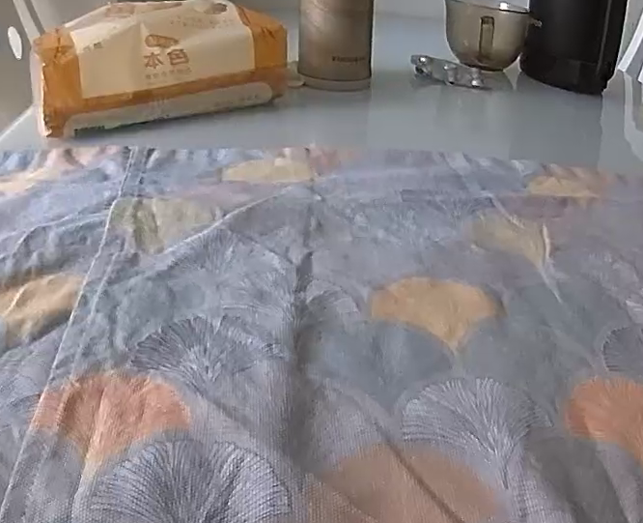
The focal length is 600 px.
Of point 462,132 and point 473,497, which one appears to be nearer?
point 473,497

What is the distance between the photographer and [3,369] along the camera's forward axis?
199mm

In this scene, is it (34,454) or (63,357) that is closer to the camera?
(34,454)

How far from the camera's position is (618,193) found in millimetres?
380

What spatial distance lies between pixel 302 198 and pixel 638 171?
0.963 feet

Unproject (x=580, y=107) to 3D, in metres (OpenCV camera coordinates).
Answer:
(0.281, -0.173, 0.588)

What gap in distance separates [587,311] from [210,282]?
0.17m

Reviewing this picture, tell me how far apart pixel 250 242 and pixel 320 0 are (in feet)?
1.04

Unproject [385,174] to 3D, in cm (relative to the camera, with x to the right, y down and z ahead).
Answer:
(4.0, -5.4, 36.2)

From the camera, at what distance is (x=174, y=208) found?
0.31 metres

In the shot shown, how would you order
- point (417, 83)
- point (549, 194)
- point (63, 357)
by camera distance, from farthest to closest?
point (417, 83)
point (549, 194)
point (63, 357)

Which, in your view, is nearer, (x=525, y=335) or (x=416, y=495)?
(x=416, y=495)

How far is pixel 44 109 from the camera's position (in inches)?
15.50

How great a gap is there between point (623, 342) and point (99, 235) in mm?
254

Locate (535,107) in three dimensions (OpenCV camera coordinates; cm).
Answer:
(21.3, -15.7, 55.3)

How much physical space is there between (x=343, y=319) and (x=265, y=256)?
0.179 feet

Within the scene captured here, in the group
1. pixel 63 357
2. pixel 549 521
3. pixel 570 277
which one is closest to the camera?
pixel 549 521

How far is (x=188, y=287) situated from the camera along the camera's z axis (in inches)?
9.73

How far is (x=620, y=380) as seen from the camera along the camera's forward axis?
0.22 metres

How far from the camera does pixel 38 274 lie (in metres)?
0.25

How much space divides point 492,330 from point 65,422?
0.17 metres

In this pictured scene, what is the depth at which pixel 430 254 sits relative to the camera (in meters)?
0.29

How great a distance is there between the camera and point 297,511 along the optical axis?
0.16 m
